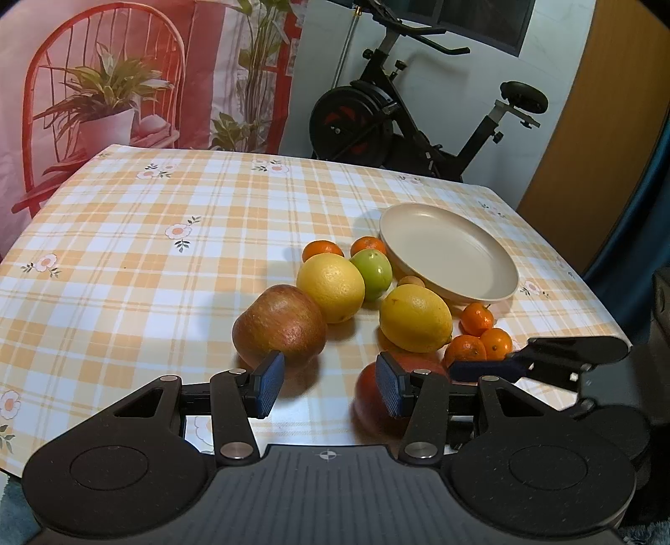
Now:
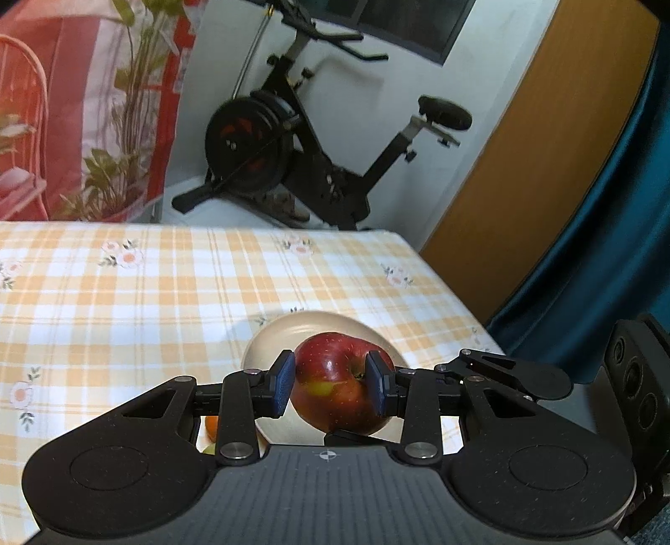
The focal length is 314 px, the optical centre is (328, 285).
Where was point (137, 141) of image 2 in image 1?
[257, 113]
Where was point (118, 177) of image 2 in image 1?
[241, 141]
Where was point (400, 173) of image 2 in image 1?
[490, 154]
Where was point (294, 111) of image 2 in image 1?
[392, 98]
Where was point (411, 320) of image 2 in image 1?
[506, 237]
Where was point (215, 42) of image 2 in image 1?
[312, 39]
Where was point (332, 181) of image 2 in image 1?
[430, 158]
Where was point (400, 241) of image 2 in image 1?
[493, 193]
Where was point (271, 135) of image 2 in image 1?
[372, 120]
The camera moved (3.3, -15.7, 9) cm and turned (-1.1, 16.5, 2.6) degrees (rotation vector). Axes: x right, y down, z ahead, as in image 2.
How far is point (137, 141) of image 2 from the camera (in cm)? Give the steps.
In image 1: (257, 113)
Lens distortion: too large to triangulate
Depth ≈ 68.2 cm
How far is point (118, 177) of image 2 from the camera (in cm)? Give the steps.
In image 1: (241, 141)
Lens distortion: too large to triangulate
Depth ≈ 67.6 cm
